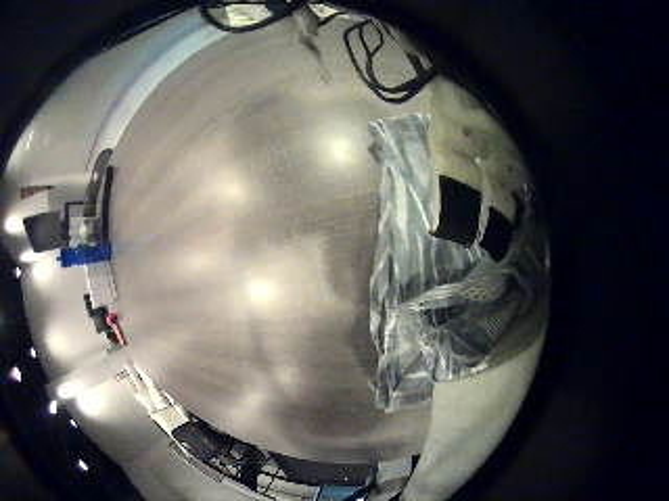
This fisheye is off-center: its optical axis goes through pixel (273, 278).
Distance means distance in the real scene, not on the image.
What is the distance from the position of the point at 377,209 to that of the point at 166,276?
30.3 centimetres

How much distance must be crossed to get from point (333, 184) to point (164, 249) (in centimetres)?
26.1

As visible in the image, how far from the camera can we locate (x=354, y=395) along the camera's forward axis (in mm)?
139

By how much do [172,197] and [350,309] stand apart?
0.921 ft

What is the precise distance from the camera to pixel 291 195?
13.0 cm

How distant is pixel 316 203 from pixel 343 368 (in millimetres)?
163

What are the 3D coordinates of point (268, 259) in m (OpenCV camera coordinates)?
(-0.004, -0.018, 0.152)

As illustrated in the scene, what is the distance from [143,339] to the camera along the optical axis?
0.384 meters

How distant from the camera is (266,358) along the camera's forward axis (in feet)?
0.584

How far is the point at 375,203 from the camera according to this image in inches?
4.06

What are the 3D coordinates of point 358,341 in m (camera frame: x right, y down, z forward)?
(0.081, 0.060, 0.129)

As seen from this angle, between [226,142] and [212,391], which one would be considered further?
[212,391]

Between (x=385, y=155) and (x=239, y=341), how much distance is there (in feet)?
0.816

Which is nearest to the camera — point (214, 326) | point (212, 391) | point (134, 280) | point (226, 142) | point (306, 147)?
point (306, 147)

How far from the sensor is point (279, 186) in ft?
0.437

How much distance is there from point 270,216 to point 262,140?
0.280 ft

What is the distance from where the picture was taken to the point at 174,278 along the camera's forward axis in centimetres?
22.7

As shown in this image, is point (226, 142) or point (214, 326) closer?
point (226, 142)

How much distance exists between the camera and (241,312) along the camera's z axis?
17.9 cm

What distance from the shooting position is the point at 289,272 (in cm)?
14.6

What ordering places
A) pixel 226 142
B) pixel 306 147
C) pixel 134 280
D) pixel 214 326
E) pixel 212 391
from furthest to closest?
pixel 134 280
pixel 212 391
pixel 214 326
pixel 226 142
pixel 306 147

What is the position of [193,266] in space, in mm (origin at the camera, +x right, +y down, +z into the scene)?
(-108, -16, 201)

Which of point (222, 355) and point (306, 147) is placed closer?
point (306, 147)
